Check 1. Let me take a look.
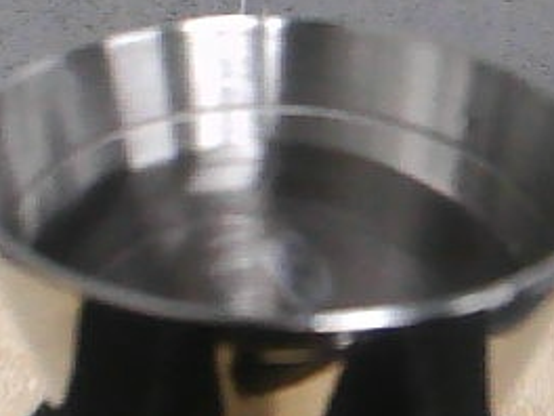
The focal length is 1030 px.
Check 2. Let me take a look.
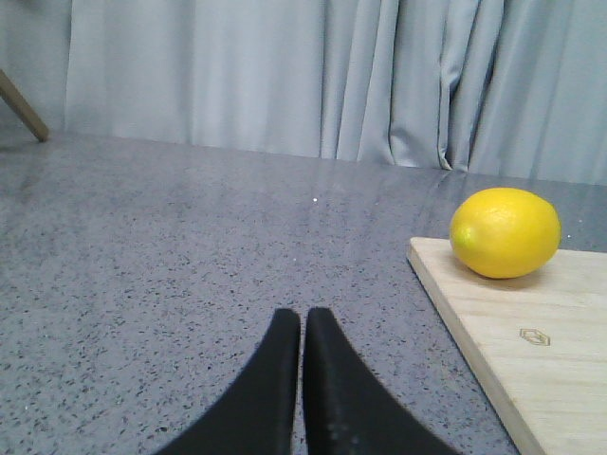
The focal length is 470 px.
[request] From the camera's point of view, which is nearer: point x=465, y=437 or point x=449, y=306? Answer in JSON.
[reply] {"value": "point x=465, y=437"}
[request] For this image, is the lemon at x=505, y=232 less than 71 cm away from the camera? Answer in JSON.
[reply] {"value": true}
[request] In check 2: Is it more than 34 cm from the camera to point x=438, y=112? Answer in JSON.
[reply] {"value": true}
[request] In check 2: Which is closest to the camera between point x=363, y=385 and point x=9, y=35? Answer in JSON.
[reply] {"value": "point x=363, y=385"}
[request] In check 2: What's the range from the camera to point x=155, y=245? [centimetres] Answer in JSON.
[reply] {"value_cm": 37.4}
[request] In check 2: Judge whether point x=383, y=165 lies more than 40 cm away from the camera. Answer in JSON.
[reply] {"value": true}
